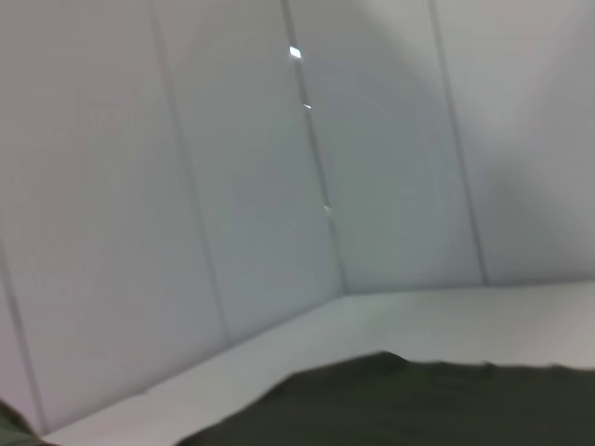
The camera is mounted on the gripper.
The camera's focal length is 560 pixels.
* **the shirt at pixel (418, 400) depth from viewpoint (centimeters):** 68.1
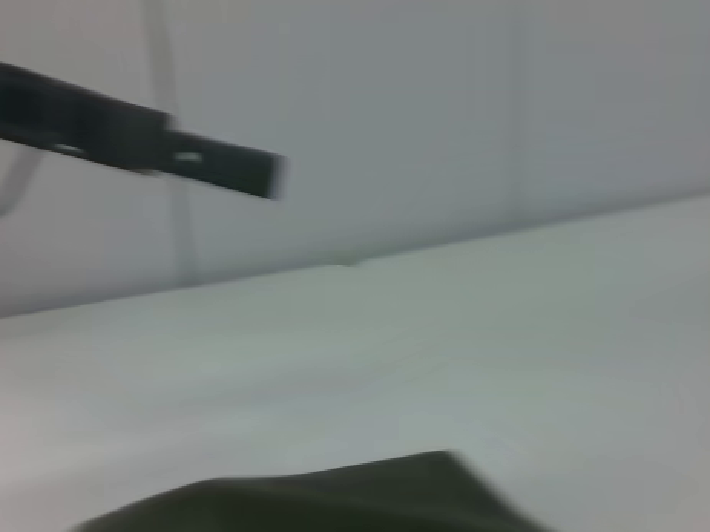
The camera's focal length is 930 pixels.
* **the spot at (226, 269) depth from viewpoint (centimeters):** 91.3
